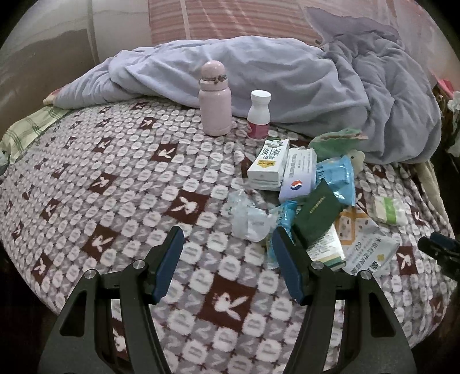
Approaching the wipes pack to sweep it apart from the pink flask: come at it from the left or right, in camera terms?
left
To pass between the blue wrapper and the pink flask without going around either, which side of the pink flask should the fingers skim past, right or left?
right
For someone looking through this camera's viewfinder, is the wipes pack on their right or left?
right
Pulling the blue wrapper toward the side edge of the photo it's farthest from: right or left?
left
Does the wipes pack fail to be farther from the camera than the white pill bottle at (259,115)?
yes
